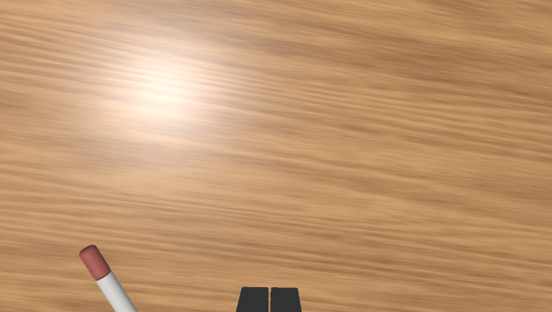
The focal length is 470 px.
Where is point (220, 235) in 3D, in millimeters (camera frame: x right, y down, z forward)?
(-25, 35, 209)

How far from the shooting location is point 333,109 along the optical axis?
0.668ft

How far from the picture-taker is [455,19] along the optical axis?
0.202m

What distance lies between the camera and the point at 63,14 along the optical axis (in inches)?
7.34

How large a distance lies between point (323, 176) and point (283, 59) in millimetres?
54

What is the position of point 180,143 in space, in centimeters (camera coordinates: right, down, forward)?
(-4.0, -0.5, 20.0)

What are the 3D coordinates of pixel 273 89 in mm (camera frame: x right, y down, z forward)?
(-1, -28, 199)

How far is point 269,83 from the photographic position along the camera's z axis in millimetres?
199

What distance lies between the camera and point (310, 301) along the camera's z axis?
0.716 ft

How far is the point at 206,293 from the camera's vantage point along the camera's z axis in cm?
21.3

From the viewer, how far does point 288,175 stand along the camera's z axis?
0.678ft

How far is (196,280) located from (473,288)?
5.18 inches

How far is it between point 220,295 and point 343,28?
0.129 m

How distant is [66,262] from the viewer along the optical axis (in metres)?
0.204

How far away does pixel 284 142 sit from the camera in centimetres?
20.4
